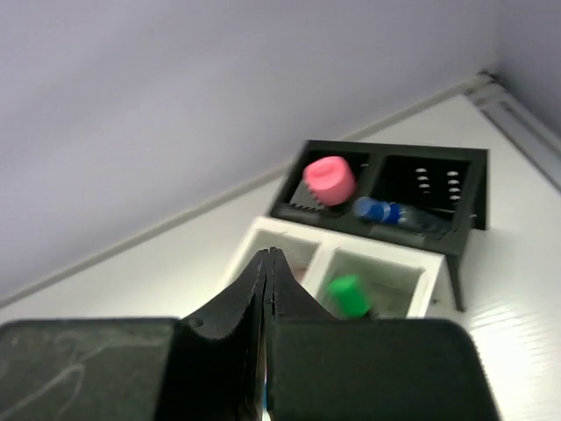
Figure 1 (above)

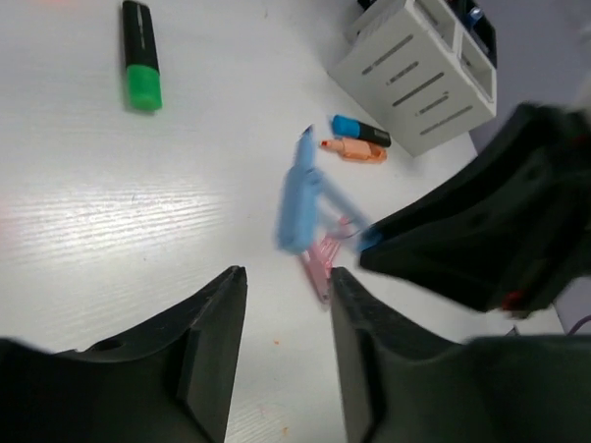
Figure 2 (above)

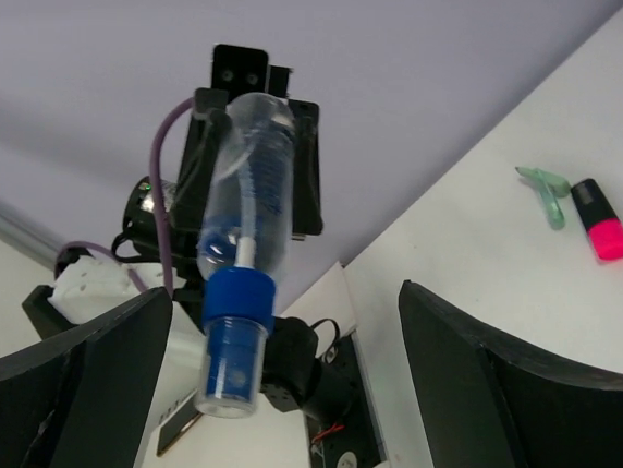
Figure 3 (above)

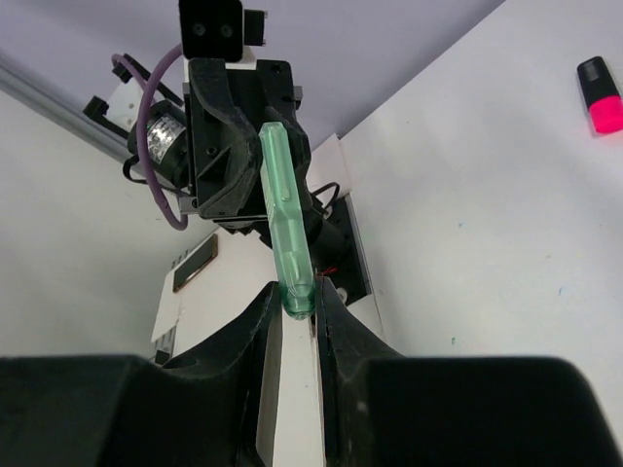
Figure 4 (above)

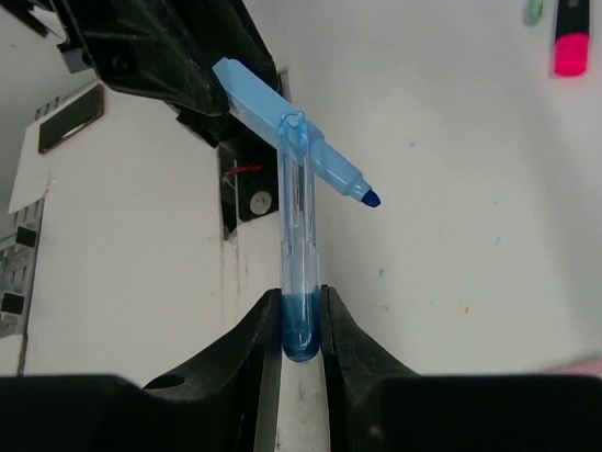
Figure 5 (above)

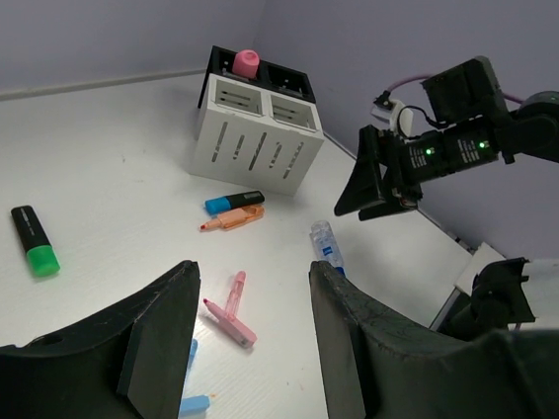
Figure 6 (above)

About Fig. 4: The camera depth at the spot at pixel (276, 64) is 24.9 cm.
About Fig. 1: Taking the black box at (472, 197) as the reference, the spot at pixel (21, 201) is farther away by 29.3 cm.
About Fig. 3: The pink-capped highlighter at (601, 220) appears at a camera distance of 38.9 cm.
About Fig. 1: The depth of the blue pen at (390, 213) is 30.4 cm.
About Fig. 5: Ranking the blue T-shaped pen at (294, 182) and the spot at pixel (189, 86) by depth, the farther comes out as the spot at pixel (189, 86).
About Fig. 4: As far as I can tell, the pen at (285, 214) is 15.2 cm from the camera.
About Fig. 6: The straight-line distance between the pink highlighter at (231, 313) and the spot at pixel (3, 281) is 25.0 cm.
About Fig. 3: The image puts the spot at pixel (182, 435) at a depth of 82.0 cm.
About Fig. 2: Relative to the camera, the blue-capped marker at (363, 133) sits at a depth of 49.1 cm.
